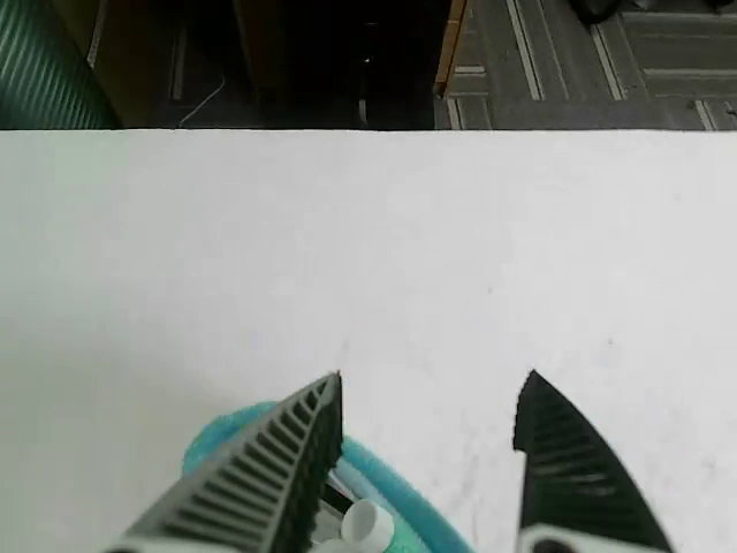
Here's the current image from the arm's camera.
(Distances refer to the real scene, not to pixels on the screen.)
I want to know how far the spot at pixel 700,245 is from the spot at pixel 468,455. 26.0 centimetres
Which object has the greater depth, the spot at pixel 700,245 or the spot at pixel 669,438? The spot at pixel 700,245
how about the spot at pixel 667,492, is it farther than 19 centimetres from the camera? Yes
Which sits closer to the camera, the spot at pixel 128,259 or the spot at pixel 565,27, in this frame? The spot at pixel 128,259
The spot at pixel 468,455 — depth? 34.2 centimetres
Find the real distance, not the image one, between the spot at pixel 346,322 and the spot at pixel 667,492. 23.8 centimetres
